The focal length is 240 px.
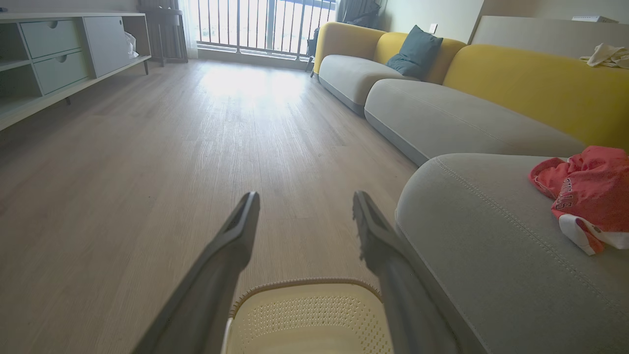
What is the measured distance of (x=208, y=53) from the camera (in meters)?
2.92

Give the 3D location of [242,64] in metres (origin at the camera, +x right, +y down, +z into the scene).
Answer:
(-0.878, -1.312, 2.970)

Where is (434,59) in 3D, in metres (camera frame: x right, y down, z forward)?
(0.848, -0.774, 1.658)

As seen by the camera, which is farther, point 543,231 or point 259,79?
point 259,79

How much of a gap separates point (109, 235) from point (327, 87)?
7.082ft

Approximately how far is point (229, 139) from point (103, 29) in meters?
0.99

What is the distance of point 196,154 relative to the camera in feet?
3.57

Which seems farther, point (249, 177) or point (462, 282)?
point (249, 177)

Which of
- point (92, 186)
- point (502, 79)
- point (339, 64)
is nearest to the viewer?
point (92, 186)

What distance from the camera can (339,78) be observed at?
2.11 m

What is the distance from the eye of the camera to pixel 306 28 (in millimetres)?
3223

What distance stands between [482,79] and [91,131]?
211.4 centimetres

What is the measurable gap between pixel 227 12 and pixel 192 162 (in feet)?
8.71

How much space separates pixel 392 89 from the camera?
143.4cm

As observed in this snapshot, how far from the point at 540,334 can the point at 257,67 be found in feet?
10.46

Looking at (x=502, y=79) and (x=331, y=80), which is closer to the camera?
(x=502, y=79)

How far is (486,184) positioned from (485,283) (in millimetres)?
200

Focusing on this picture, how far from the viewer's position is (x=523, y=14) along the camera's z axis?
1570 mm

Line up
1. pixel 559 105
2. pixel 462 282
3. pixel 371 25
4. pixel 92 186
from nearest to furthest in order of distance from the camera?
1. pixel 462 282
2. pixel 92 186
3. pixel 559 105
4. pixel 371 25

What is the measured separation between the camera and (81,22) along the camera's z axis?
112.3cm

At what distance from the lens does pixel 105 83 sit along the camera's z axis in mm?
1755

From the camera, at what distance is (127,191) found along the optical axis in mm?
829

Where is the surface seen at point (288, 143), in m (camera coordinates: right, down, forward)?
(-0.131, -0.142, 1.311)
